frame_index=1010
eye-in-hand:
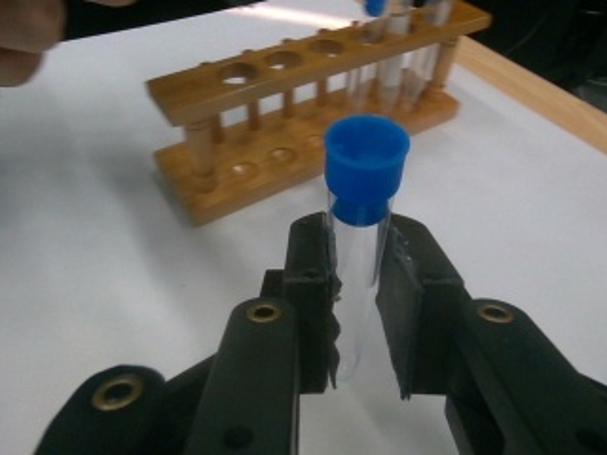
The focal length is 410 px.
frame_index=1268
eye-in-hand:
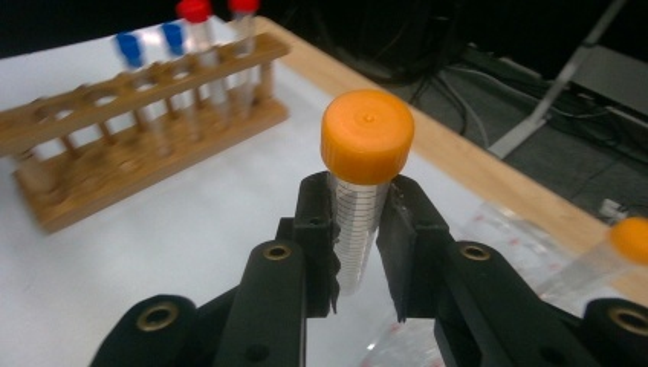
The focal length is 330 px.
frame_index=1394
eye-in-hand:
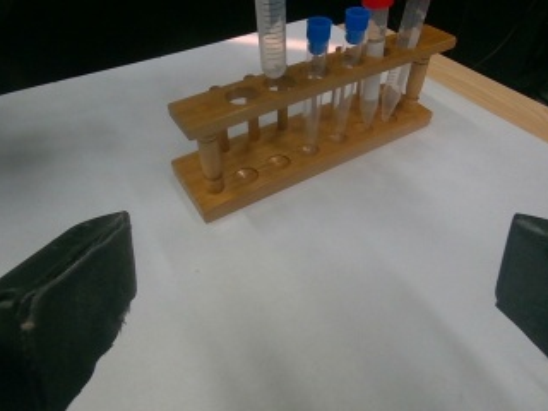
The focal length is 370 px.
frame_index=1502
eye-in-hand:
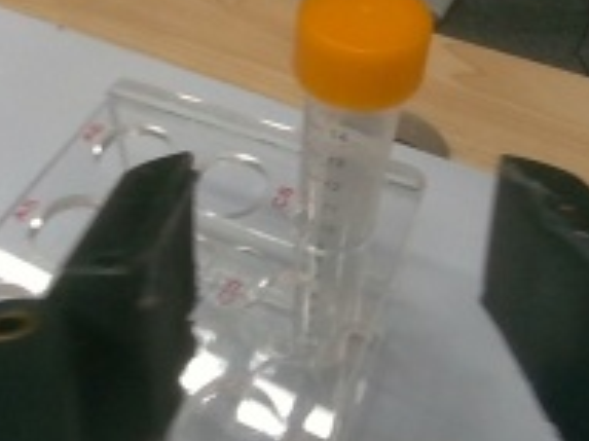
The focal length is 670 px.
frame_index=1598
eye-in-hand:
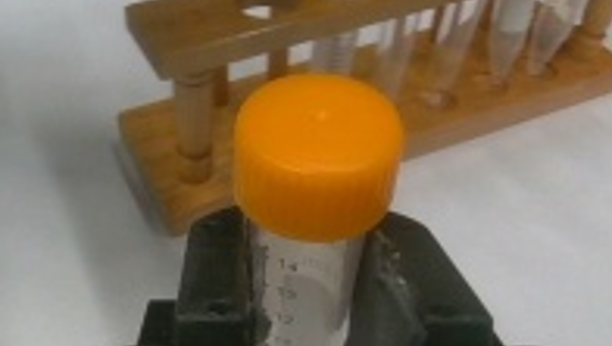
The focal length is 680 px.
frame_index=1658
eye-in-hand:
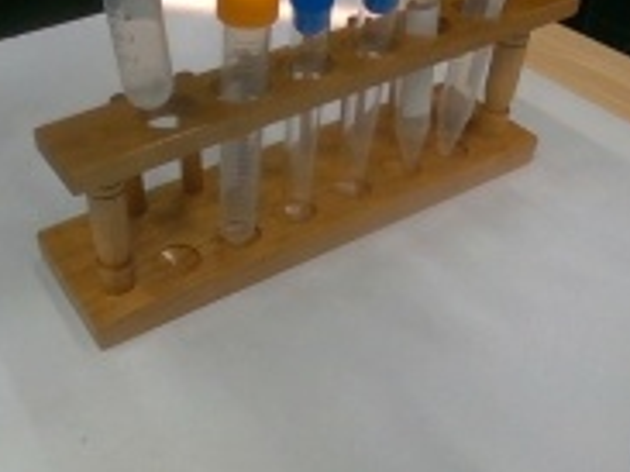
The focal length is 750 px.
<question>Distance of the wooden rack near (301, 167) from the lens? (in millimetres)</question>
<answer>Approximately 323 millimetres.</answer>
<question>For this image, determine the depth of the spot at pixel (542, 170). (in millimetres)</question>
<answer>Approximately 399 millimetres.</answer>
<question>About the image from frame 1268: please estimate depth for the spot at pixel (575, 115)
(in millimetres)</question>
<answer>Approximately 1566 millimetres.</answer>
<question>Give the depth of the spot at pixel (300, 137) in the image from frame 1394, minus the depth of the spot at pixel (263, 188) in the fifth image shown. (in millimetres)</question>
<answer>262 millimetres.</answer>
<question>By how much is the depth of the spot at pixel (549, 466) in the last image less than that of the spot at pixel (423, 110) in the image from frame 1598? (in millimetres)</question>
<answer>52 millimetres.</answer>
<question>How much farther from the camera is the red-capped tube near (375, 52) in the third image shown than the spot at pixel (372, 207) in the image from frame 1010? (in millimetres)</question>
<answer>207 millimetres.</answer>
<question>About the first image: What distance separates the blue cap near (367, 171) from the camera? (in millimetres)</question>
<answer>Approximately 65 millimetres.</answer>
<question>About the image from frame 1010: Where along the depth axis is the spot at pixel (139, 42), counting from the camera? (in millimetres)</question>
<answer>Approximately 418 millimetres.</answer>
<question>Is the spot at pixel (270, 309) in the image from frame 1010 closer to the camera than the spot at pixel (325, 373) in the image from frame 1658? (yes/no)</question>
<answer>Yes.</answer>
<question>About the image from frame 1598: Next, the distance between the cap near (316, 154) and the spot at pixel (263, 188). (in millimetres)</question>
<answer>Approximately 6 millimetres.</answer>
